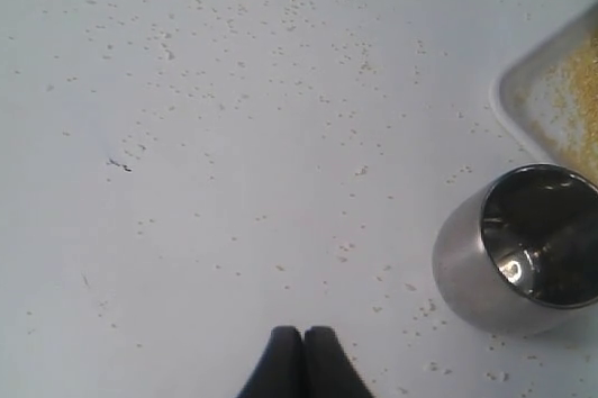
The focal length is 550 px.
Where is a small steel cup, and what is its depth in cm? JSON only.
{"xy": [532, 251], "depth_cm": 31.1}
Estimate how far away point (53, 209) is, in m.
0.32
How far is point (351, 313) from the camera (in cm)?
31.2
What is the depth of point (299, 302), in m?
0.31
